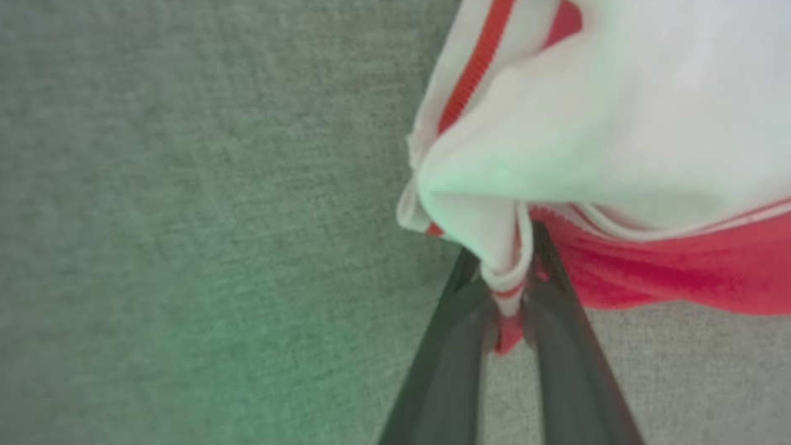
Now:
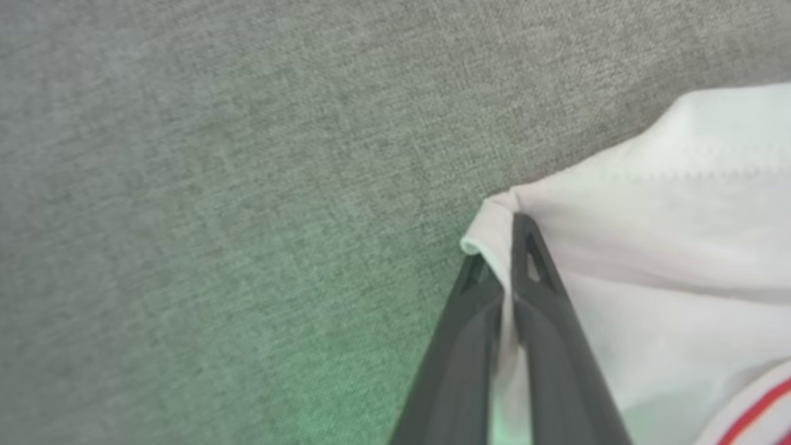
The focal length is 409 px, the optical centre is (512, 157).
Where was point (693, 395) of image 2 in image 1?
out of view
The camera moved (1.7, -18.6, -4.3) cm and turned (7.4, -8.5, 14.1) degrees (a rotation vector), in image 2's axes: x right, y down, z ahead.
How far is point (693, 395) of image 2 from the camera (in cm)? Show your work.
In image 1: out of view, so can't triangulate
Depth ≈ 9.6 cm
